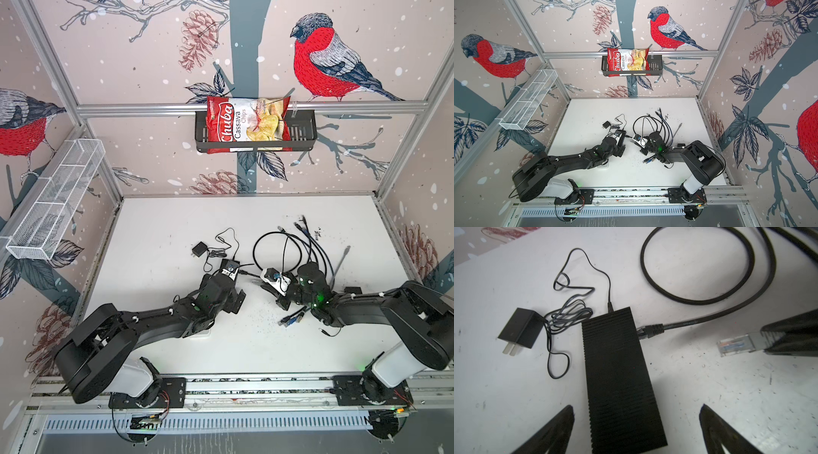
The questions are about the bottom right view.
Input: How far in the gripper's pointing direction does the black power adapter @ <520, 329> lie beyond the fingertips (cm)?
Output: 10.1 centimeters
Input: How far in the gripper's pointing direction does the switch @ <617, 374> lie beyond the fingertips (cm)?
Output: 4.3 centimeters
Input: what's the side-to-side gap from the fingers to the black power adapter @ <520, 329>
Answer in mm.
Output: left: 155 millimeters
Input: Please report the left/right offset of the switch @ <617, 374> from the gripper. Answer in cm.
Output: left: 1.7 centimeters
